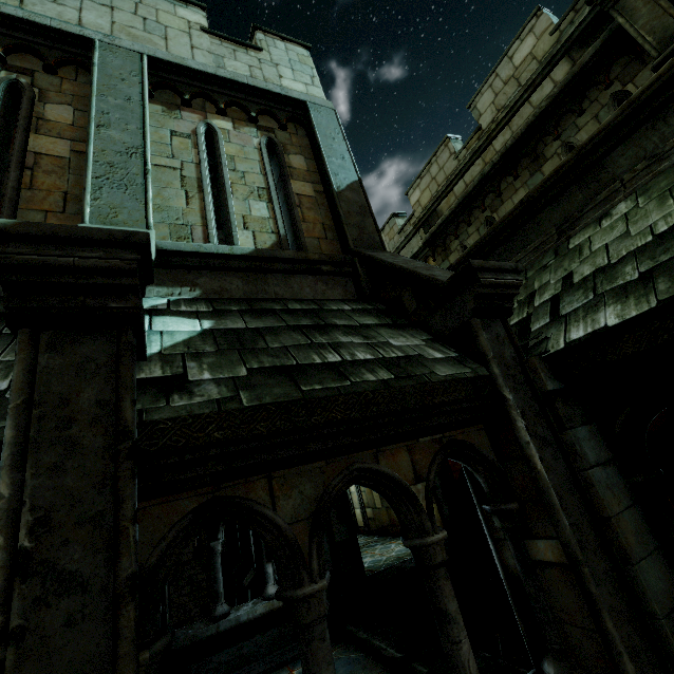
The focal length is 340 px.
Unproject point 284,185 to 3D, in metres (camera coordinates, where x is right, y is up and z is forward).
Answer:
(-0.82, 2.39, 5.32)

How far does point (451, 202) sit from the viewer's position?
974cm

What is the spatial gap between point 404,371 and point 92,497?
2.13 m

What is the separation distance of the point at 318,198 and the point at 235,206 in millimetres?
1438

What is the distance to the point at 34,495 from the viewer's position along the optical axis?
4.82 feet

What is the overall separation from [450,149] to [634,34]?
4301 millimetres

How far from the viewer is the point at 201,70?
5.37 metres

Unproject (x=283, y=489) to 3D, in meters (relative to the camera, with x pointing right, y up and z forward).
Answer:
(-0.35, -1.00, 2.22)

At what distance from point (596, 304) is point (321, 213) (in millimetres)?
3877

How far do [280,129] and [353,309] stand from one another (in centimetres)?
392

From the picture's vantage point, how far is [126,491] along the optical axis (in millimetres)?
1574

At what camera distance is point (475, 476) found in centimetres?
319

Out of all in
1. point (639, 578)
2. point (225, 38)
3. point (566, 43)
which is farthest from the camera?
point (566, 43)

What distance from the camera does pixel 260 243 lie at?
15.1 ft

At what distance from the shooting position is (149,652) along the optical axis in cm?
163

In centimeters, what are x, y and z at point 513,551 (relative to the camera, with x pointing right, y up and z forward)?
(149, -181, 285)

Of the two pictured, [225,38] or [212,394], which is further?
[225,38]

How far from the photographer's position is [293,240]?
5038 millimetres

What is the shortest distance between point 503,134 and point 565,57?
1.65 meters

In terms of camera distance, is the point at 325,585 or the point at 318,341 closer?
the point at 325,585

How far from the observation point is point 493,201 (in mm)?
8769

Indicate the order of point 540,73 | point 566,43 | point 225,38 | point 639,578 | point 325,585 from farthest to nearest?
point 540,73, point 566,43, point 225,38, point 639,578, point 325,585

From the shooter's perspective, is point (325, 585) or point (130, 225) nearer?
point (325, 585)
